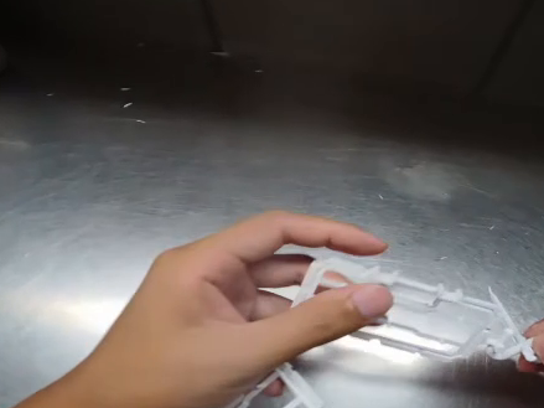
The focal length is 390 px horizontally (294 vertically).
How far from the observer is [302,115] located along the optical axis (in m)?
0.395

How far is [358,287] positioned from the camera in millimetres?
143

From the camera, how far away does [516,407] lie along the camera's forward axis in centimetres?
20.2

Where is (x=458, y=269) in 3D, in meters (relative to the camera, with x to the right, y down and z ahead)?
(0.140, 0.062, 0.274)

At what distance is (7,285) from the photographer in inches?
11.56

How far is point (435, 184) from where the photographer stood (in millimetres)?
336

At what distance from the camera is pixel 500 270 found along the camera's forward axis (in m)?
0.273

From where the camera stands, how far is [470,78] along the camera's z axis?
40.1cm

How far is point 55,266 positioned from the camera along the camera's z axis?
302 millimetres

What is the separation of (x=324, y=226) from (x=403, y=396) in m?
0.168

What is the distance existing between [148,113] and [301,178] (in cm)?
15.9

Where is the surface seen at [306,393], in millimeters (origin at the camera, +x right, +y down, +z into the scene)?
(12, 99, 140)

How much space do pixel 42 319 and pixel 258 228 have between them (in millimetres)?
205

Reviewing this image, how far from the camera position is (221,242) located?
0.156 m

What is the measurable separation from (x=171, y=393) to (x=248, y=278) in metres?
0.069

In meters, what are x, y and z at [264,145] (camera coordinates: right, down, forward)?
(-0.004, -0.062, 0.372)
